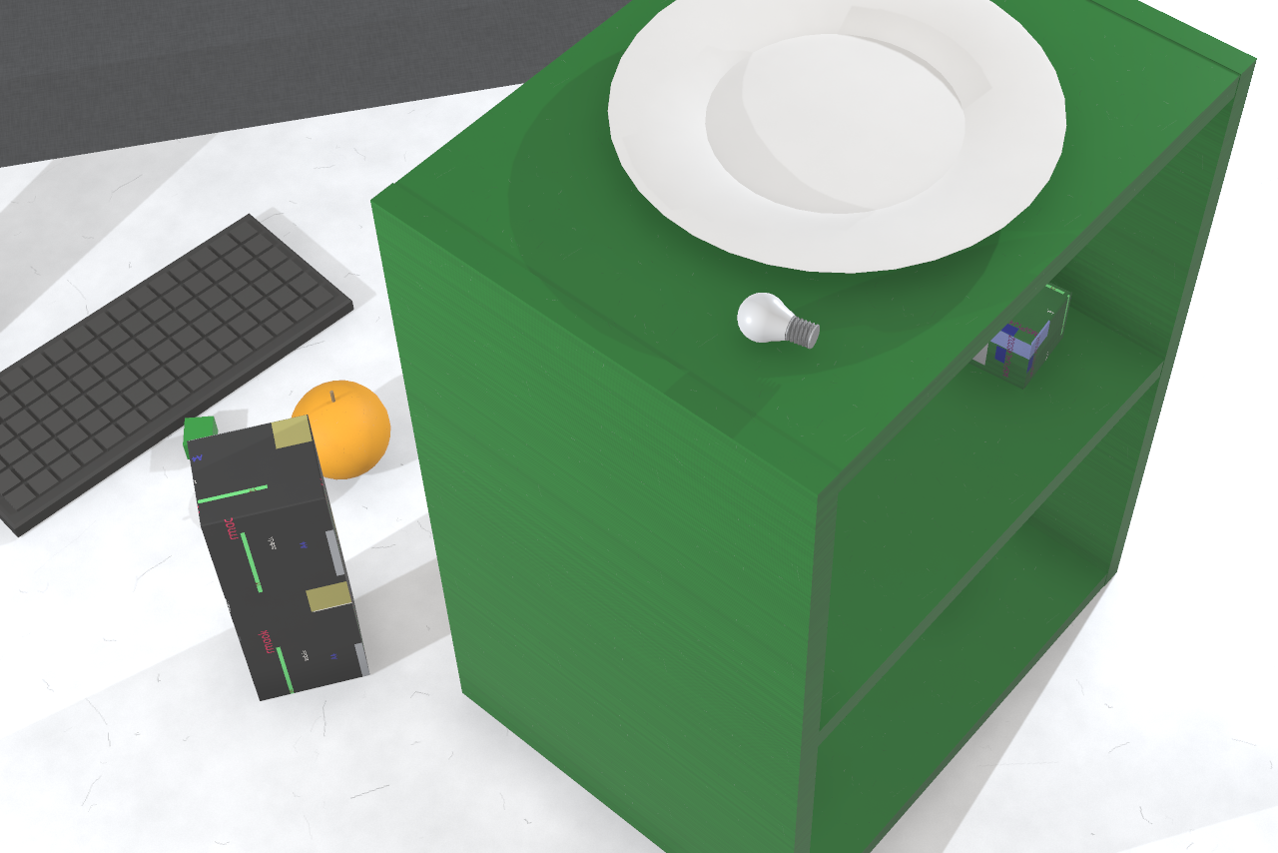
Relative to the camera, the keyboard at pixel [152, 365] sits at a depth of 1.51 m.
Taking depth into account, the box at pixel [278, 555] and the keyboard at pixel [152, 365] are 0.33 m apart.
Relative to the camera, the plate at pixel [838, 126] sits at a depth of 1.01 m.
Looking through the camera, point [18, 498] is about 1.44 m away.
The real-world distance between point [948, 612] and the bulb at pixel [774, 322] is approximately 0.50 m.
Checking the box at pixel [278, 555] against point [659, 63], the farther from the camera turns out to be the box at pixel [278, 555].
Relative to the camera, the bulb at pixel [774, 322] sits at a depth of 0.91 m.
